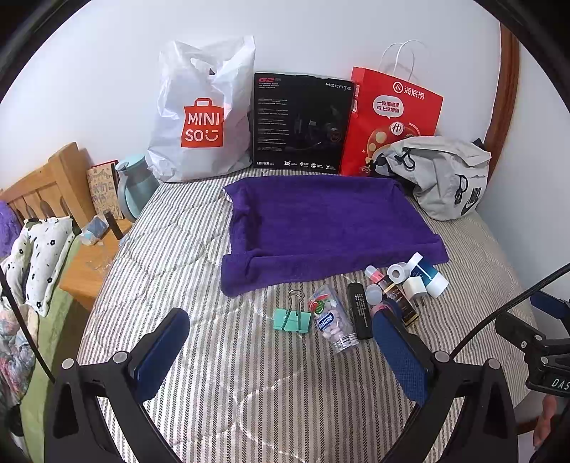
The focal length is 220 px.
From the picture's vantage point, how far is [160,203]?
1.339 ft

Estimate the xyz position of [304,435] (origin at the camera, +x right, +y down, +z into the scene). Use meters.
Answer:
(0.023, 0.193, 0.162)

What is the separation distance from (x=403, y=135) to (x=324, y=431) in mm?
556

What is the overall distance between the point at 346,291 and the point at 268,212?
191 millimetres

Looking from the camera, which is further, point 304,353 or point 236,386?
point 304,353

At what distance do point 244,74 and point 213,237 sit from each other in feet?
1.063

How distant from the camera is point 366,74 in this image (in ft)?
1.007

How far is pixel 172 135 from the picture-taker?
0.368 m

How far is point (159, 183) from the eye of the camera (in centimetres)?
47.3

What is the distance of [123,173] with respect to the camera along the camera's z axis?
40.5cm

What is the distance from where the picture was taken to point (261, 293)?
0.281 meters

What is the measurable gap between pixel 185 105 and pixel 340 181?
1.162ft

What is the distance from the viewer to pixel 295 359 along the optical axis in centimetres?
22.3

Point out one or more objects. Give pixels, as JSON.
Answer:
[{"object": "nightstand", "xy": [89, 271]}]

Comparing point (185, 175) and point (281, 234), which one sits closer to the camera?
point (281, 234)

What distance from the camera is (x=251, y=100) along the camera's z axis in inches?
15.06

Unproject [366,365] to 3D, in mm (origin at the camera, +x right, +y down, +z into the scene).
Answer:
(98, 138, 216)

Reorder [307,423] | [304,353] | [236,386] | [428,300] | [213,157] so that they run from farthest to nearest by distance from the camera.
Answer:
[213,157] → [428,300] → [304,353] → [236,386] → [307,423]
